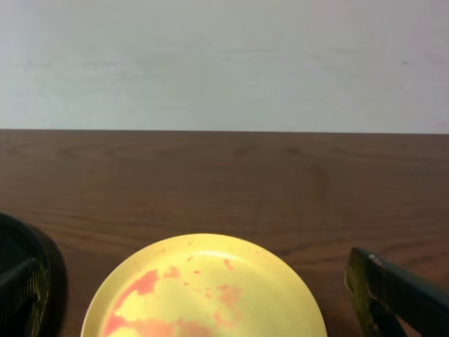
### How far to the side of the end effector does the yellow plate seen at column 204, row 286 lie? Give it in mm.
Right 15 millimetres

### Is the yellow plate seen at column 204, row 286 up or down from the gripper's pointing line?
Down

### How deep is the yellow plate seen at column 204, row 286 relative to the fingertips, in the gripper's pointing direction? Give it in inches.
5.5 inches

